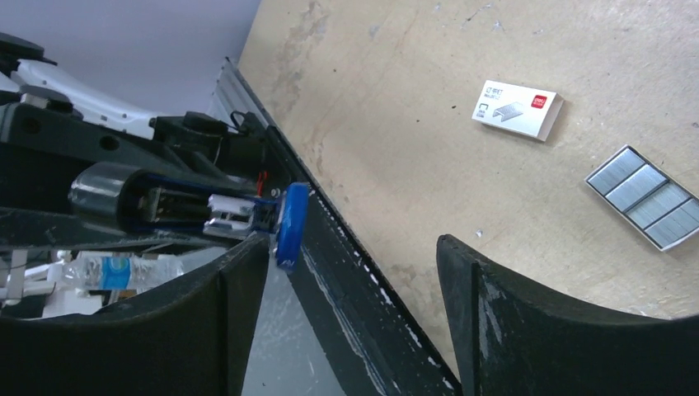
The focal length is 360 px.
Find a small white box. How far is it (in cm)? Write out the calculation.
Position in the image: (520, 109)
Edges: (480, 96), (555, 118)
Size in the image = sqrt((555 - 480)^2 + (118 - 96)^2) = 78 px
Real size ≈ 5.5 cm
Depth = focal length * real size / size in the image = 360 * 5.5 / 78 = 25.4 cm
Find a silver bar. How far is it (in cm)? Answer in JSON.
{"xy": [646, 179], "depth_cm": 19.1}
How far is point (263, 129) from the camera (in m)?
0.550
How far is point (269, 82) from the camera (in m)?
0.565
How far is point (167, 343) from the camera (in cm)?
7.0
